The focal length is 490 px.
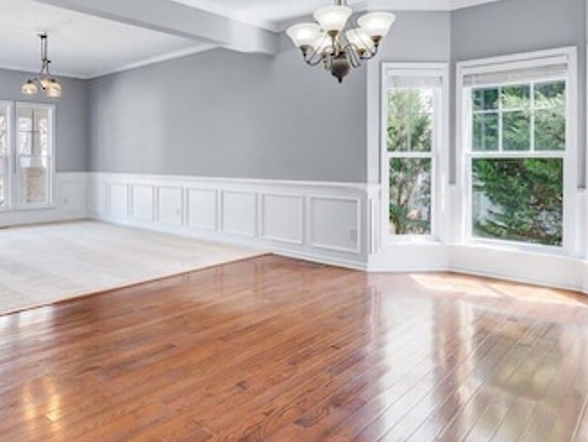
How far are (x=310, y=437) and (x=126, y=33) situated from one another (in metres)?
5.21

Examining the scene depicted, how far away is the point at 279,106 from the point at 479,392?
399 cm

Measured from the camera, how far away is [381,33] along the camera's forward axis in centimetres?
313

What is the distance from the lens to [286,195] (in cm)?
607

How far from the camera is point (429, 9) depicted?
17.0 ft

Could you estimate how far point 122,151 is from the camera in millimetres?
8291

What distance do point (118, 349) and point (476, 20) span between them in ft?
15.0

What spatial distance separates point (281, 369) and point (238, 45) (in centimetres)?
373

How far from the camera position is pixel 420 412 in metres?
2.60

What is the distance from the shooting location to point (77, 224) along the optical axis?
8.28m

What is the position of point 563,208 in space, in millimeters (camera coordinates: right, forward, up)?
(2449, 4929, 160)

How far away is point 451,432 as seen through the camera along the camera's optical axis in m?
2.45

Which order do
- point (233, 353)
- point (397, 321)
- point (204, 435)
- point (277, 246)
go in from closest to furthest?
1. point (204, 435)
2. point (233, 353)
3. point (397, 321)
4. point (277, 246)

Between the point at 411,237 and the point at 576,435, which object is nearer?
the point at 576,435

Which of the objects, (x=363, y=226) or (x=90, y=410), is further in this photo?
(x=363, y=226)

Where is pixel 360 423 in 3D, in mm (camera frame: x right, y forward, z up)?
(282, 2467, -907)

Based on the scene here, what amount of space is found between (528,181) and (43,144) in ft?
25.1

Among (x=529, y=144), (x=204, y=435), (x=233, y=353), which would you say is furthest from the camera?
(x=529, y=144)

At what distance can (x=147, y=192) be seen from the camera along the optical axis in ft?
25.8

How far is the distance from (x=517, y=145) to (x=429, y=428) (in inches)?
137

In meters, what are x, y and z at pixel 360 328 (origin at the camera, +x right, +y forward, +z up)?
(0.44, 3.73, -0.74)

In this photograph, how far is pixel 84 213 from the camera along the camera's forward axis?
29.8 feet

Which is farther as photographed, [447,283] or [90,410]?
[447,283]
